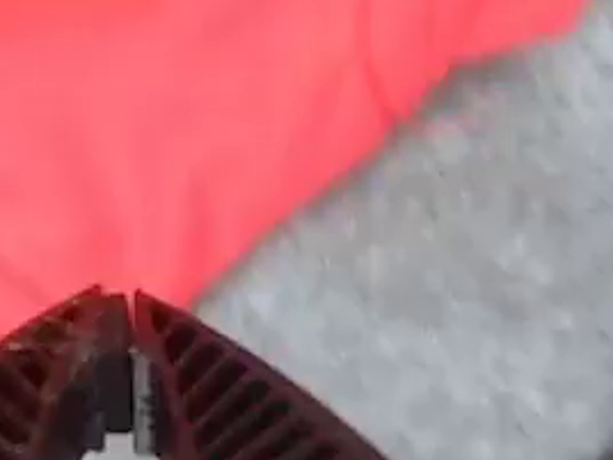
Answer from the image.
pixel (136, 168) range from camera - 15.5 centimetres.
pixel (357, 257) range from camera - 16.7 centimetres.
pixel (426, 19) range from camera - 14.9 centimetres.
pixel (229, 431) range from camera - 10.7 centimetres.
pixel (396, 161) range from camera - 16.1 centimetres.
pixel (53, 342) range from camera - 12.1 centimetres.
